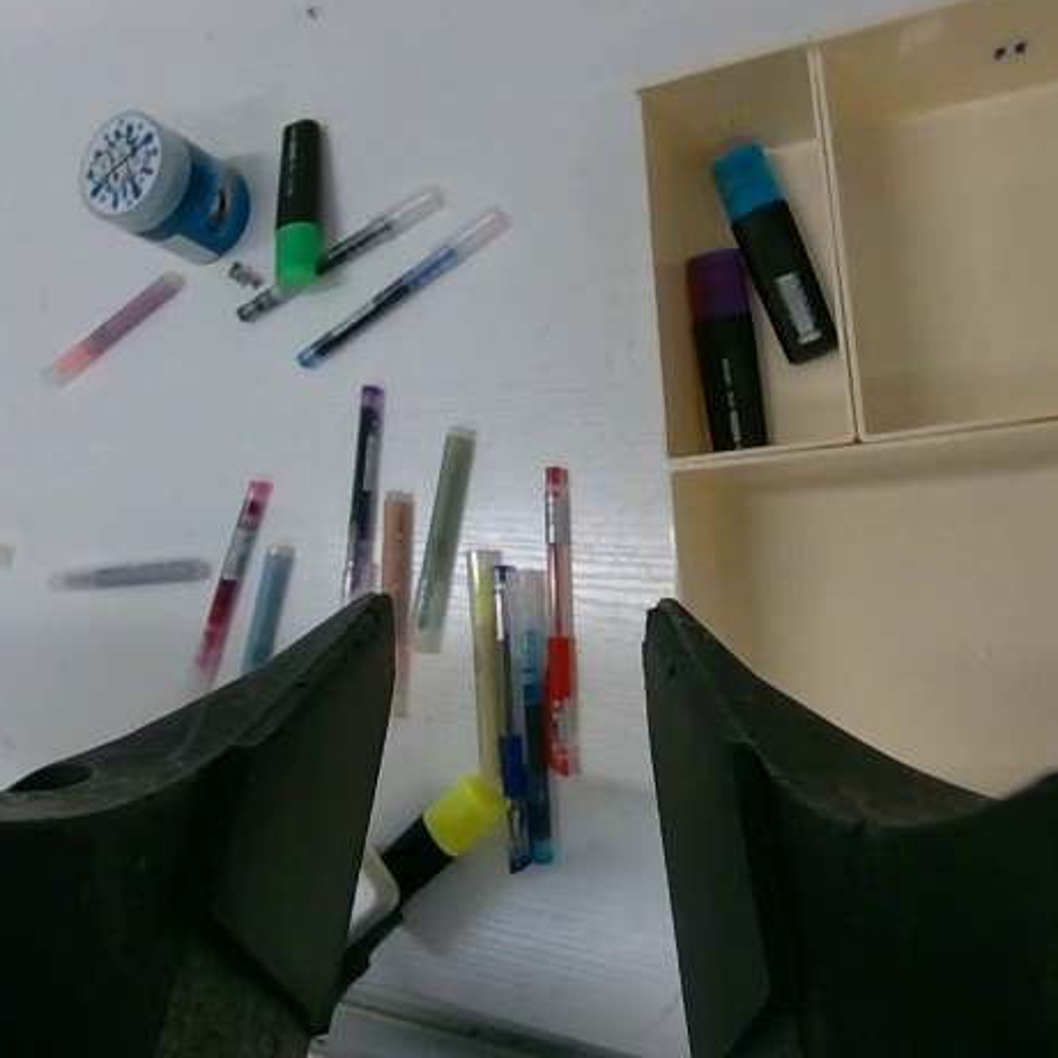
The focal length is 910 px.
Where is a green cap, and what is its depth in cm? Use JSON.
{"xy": [297, 242], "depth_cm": 50.8}
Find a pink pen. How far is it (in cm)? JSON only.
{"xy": [238, 557], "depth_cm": 51.9}
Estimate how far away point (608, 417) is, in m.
0.450
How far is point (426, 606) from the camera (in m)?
0.470
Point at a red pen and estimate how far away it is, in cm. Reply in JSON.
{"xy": [560, 488], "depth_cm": 45.1}
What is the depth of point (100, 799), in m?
0.068
